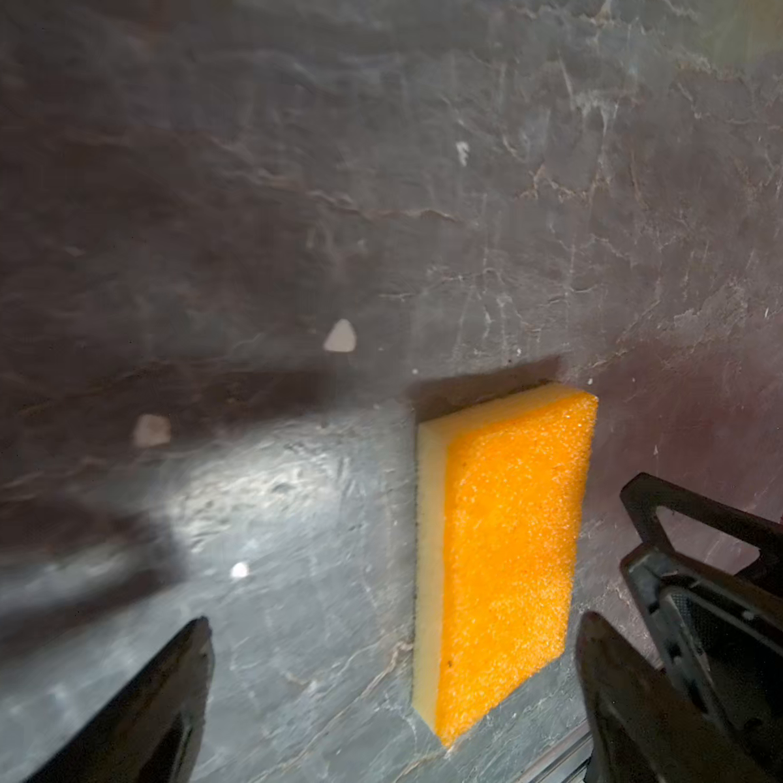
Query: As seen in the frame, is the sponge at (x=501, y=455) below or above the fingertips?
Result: above
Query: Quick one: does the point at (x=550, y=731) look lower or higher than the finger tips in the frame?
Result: lower
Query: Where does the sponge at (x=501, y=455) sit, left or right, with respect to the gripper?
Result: right
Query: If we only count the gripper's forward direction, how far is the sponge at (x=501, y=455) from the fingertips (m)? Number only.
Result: 0.054
